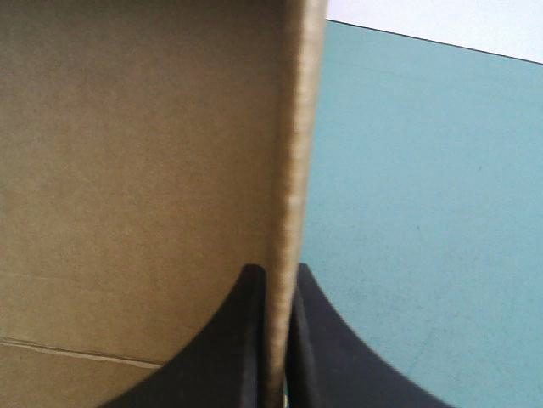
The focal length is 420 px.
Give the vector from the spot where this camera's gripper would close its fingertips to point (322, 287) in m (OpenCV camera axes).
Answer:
(0.044, 0.058, 0.245)

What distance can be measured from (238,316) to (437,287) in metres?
0.318

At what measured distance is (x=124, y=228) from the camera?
0.192 metres

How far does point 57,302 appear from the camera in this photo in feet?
0.678

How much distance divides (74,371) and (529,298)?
1.139 feet

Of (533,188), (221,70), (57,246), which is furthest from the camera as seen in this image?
(533,188)

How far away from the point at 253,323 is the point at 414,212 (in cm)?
33.0

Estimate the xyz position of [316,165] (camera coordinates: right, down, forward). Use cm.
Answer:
(4.5, -1.9, 41.1)

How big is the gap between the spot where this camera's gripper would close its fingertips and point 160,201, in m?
0.085

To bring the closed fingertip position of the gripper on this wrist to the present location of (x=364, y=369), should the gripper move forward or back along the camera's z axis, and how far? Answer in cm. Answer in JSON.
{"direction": "back", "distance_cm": 5.2}

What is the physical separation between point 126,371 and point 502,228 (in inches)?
13.00

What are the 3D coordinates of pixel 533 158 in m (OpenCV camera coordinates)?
(0.249, -0.024, 0.402)

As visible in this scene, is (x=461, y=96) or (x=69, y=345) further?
(x=461, y=96)

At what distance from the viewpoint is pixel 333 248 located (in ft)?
1.246

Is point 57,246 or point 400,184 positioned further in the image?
point 400,184

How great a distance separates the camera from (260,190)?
0.183 meters

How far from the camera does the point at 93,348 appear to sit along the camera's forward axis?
21.2cm

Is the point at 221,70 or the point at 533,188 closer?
the point at 221,70

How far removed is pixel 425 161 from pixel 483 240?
0.088 m

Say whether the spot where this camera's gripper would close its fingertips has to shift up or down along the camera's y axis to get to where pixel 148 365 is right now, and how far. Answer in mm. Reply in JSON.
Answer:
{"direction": "down", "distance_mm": 59}

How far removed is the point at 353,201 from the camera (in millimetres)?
395

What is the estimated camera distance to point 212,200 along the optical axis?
185 mm

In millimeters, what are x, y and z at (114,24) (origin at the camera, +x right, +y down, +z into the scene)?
(-62, -63, 167)

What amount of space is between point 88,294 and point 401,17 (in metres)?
0.425

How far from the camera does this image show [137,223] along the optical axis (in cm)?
19.1

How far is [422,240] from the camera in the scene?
0.378 metres

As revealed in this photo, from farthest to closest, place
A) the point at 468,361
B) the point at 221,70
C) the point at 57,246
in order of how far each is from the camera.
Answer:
the point at 468,361
the point at 57,246
the point at 221,70
